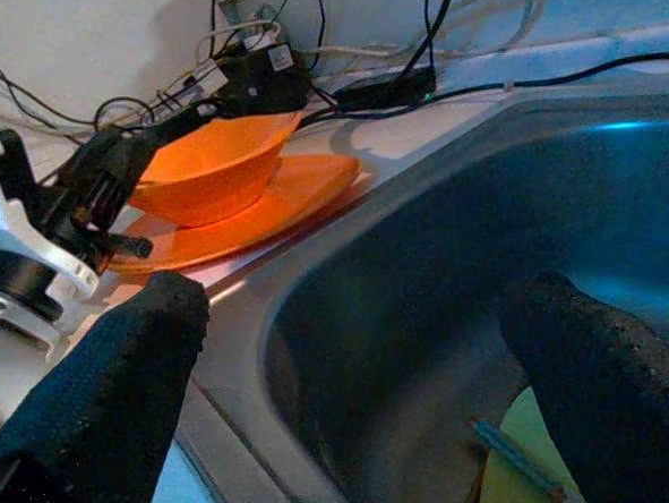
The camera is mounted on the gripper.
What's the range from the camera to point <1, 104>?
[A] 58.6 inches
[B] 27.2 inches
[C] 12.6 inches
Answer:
B
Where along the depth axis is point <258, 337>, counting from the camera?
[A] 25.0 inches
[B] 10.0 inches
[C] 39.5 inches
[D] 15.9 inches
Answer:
B
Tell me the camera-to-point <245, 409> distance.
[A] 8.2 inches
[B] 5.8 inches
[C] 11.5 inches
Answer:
A
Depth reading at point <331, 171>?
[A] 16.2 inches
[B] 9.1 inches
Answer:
A
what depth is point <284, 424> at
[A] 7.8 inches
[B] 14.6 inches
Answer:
A
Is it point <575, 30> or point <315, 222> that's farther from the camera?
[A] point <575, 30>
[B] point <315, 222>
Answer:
A
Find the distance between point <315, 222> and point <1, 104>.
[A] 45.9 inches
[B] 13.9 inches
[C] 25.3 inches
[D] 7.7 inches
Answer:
C
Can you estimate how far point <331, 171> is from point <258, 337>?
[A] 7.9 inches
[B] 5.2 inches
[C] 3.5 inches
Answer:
A
